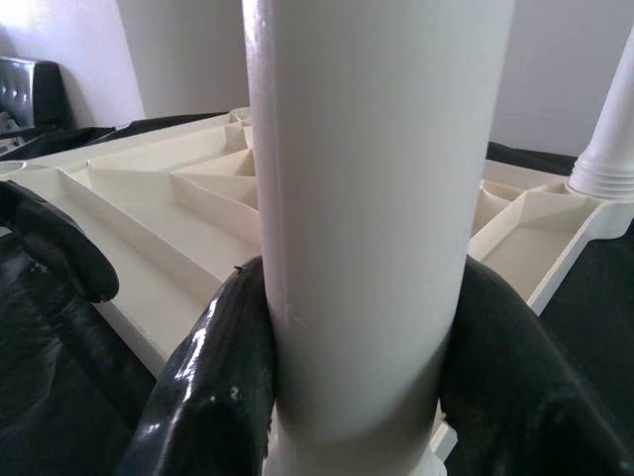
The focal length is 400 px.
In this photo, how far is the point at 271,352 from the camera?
0.223 feet

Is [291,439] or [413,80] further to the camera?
[291,439]

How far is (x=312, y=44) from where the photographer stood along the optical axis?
5.1 cm

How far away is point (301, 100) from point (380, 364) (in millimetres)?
42

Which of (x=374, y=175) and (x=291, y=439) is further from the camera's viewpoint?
(x=291, y=439)

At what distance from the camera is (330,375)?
65 mm

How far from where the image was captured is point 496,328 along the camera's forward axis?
6.2 centimetres

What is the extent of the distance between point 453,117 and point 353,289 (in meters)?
0.027

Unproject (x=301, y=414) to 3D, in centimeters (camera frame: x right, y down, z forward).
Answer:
(-0.3, 3.3, 7.2)

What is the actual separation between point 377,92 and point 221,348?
4.3 cm

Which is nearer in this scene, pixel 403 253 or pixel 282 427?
pixel 403 253

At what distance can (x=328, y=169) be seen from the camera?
5.5 centimetres

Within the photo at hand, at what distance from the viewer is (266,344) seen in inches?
2.60

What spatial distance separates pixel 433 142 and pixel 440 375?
41mm

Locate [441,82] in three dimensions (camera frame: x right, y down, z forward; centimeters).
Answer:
(1.6, -1.9, 5.2)

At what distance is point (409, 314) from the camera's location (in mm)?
60

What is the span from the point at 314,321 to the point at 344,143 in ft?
0.091

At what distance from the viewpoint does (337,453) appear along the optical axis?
2.85 inches

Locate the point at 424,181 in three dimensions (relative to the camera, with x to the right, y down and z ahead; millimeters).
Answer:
(15, -7, 54)

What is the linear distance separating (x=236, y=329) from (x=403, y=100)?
1.66 inches

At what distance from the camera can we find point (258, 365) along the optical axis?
0.062m
